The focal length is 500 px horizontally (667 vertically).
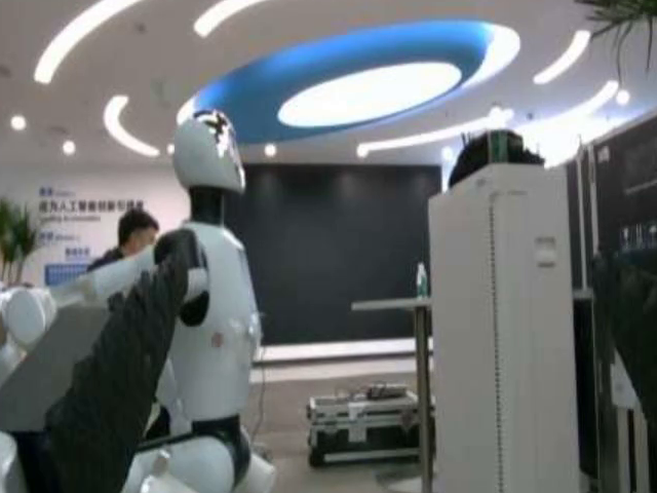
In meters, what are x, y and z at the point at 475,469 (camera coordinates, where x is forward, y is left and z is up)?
(1.735, -0.521, -0.593)

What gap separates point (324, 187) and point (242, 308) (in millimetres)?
4775

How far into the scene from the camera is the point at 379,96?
18.962ft

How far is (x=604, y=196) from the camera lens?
278.1 centimetres

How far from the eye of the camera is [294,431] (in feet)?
13.82

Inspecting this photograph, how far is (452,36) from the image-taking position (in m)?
5.23

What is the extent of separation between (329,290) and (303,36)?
2137 millimetres

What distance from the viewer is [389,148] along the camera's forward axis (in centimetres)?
613.0

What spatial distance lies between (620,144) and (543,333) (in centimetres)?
152.6

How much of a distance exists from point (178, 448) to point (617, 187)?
2488mm

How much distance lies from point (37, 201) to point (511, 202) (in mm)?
6290

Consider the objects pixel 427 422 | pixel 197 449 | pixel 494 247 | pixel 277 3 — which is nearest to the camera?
pixel 197 449

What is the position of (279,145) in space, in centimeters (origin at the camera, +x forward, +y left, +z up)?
(605.9, 57.9, 90.0)

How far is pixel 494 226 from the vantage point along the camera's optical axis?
1.61m

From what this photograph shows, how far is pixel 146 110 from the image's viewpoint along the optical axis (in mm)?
6054

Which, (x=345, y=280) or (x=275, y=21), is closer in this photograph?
(x=275, y=21)

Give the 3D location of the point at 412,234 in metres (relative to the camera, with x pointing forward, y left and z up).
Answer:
(6.056, -1.009, 0.105)

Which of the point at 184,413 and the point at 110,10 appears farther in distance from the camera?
the point at 110,10

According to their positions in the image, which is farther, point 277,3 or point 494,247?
point 277,3

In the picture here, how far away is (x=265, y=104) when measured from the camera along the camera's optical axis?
19.065 feet

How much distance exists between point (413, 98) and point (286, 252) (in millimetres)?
1987

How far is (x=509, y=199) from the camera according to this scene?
5.393ft

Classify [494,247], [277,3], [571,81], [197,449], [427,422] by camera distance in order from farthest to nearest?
[571,81] > [277,3] > [427,422] > [494,247] > [197,449]
